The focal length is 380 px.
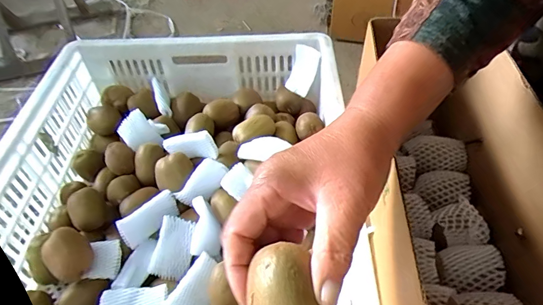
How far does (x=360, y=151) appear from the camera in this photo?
0.235m

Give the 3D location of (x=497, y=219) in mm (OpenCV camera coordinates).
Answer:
(241, 72, 404)

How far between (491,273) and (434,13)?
260 mm

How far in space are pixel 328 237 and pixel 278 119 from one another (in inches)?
16.70

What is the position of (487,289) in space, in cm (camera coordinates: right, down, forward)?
(21.1, 13.4, 37.0)

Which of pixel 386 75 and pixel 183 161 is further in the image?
pixel 183 161

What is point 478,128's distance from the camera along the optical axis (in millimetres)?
444

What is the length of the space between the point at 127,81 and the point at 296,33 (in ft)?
1.053

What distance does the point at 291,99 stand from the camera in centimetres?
63.9

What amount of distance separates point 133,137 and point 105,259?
0.187 metres

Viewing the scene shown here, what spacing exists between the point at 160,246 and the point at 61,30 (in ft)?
2.525

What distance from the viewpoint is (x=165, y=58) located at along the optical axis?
0.642 metres

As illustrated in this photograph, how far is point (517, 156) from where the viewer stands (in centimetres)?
37.6

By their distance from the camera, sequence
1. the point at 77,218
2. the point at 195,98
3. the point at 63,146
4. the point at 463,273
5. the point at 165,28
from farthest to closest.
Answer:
the point at 165,28
the point at 195,98
the point at 63,146
the point at 77,218
the point at 463,273

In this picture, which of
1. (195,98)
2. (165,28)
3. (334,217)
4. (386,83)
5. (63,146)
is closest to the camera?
(334,217)

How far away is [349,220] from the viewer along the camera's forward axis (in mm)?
222

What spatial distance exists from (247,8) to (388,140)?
89.5cm

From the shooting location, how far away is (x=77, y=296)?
1.577 feet

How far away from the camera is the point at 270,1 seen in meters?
1.083

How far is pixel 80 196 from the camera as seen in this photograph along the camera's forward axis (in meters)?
0.522

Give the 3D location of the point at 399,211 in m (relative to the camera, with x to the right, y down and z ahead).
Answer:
(0.095, 0.044, 0.282)

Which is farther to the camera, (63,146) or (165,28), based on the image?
(165,28)

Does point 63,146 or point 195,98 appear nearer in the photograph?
point 63,146
